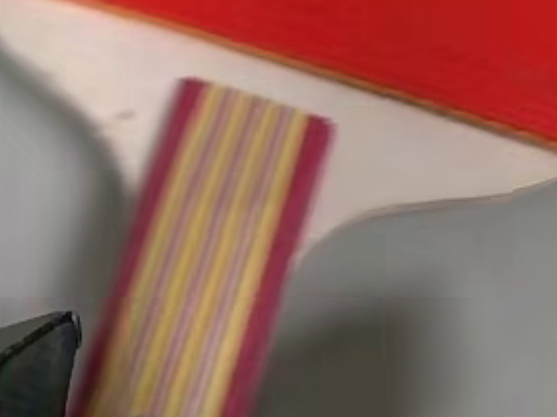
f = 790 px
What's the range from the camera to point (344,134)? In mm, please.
about 125 mm
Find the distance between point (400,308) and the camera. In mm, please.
about 132 mm
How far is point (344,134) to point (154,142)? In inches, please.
about 1.2 in
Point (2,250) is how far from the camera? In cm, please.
about 13.1 cm
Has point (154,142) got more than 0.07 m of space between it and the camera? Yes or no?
yes
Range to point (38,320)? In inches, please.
about 3.5 in
